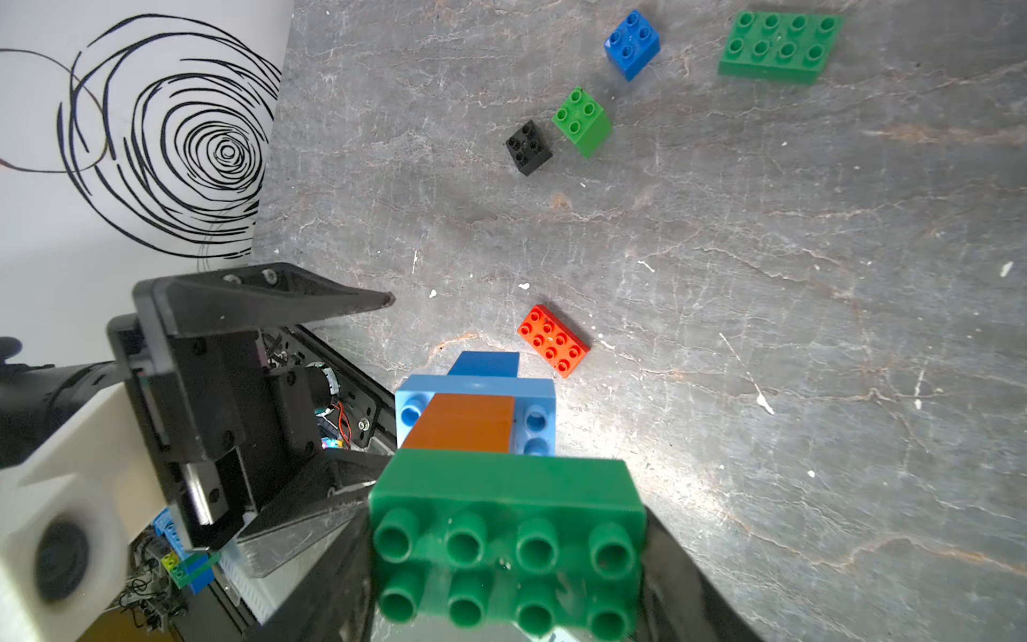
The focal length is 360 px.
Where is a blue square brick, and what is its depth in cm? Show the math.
Location: (633, 43)
Endpoints: (616, 29), (648, 61)
Size in the image = √((648 - 616)² + (61 - 29)²) = 45 px
Actual size ≈ 3.6 cm
Distance = focal length × actual size / size in the image = 360 × 3.6 / 45 = 28.8 cm
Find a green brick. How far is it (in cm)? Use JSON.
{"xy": [779, 45], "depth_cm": 25.0}
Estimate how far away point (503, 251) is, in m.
0.376
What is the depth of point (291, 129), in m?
0.519
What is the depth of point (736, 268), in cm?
28.4
